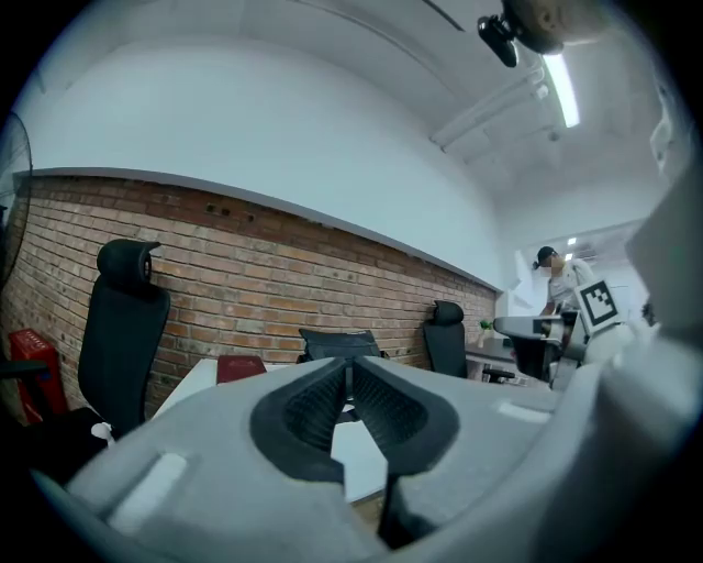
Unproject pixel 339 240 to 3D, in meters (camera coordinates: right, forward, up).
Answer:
(-0.059, 0.850, 0.207)

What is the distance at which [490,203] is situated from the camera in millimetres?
1991

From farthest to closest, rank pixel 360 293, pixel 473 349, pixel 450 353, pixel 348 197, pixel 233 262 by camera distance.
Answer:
pixel 473 349 → pixel 450 353 → pixel 360 293 → pixel 348 197 → pixel 233 262

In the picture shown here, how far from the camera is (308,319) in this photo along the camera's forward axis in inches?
28.90

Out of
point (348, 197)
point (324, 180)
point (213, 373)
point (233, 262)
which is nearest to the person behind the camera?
point (213, 373)

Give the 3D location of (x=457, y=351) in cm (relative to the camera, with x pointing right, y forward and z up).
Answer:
(80.2, 107.0, -54.1)

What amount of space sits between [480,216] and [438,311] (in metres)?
1.502

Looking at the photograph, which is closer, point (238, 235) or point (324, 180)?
point (238, 235)

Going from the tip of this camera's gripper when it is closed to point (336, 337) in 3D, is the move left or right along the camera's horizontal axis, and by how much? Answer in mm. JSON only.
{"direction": "left", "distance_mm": 59}

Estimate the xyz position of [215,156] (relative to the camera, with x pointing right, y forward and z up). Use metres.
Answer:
(-0.527, 0.447, 0.480)

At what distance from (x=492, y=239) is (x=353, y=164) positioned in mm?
2158

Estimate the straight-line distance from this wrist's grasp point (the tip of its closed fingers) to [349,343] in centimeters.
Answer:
48.2

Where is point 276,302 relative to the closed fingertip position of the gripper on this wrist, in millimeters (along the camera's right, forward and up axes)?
(-330, 564, -47)

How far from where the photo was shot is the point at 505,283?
1956mm

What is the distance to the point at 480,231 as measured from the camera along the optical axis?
1.551 meters

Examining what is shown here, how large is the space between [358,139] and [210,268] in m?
1.016

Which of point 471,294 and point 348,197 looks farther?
point 471,294

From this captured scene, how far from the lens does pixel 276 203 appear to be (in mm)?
617

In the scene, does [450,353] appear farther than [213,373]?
Yes

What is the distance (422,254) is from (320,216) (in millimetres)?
688

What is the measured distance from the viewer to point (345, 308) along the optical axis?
2.731 ft

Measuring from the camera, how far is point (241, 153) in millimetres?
497

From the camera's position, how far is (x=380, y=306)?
0.944 m

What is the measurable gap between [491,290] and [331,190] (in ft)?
8.370

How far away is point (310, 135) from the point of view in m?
0.649

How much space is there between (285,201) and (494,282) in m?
2.350

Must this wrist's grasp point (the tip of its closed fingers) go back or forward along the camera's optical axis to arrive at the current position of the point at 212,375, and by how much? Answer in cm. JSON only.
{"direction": "forward", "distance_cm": 31.1}
